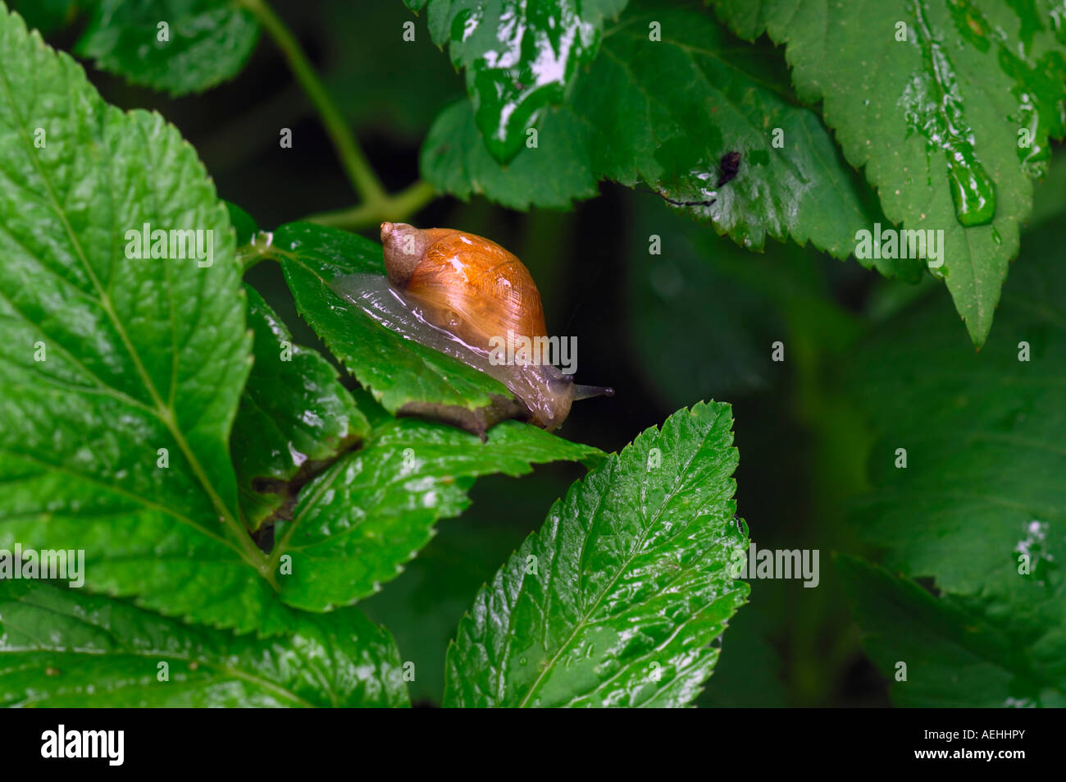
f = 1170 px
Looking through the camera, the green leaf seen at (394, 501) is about 93 millimeters away.
